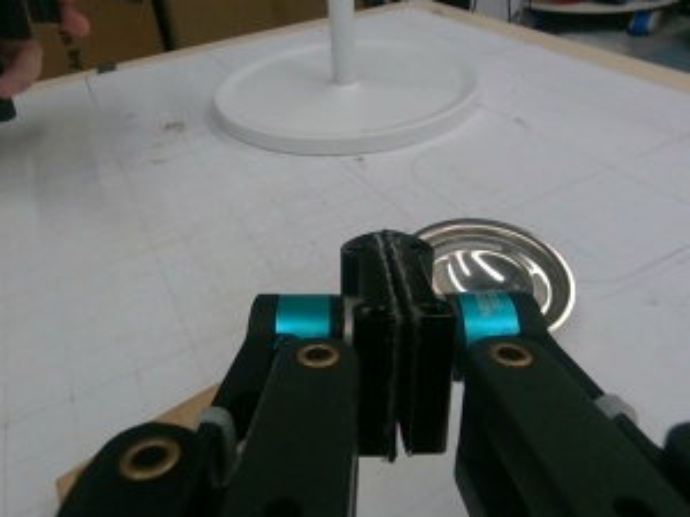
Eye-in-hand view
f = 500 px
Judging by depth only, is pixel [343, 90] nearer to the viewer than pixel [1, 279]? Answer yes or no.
No
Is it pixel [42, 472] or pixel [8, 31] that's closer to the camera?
It's pixel [42, 472].
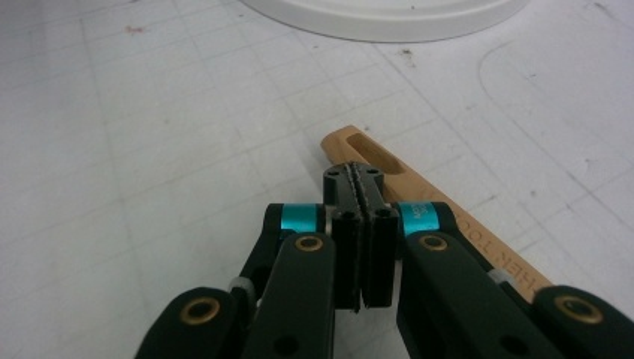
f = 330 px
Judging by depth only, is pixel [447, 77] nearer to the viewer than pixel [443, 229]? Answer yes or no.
No
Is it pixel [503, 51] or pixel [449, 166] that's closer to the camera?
It's pixel [449, 166].
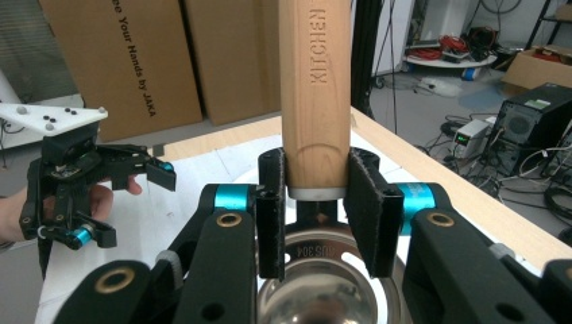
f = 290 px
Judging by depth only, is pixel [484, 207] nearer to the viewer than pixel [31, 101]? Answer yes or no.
Yes
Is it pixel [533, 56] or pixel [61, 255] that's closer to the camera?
It's pixel [61, 255].
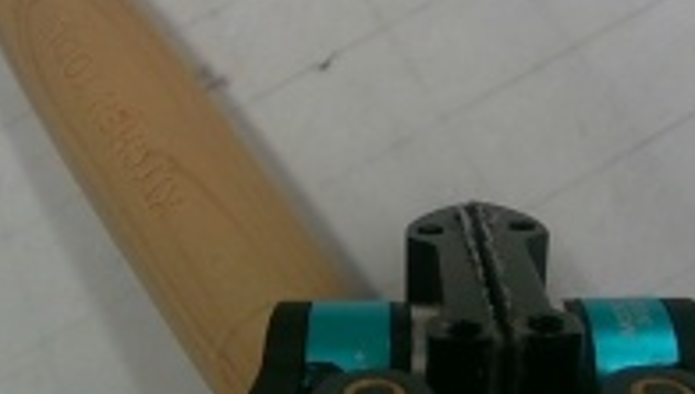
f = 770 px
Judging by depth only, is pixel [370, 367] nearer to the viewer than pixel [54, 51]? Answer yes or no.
Yes
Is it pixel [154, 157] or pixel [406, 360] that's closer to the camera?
It's pixel [406, 360].
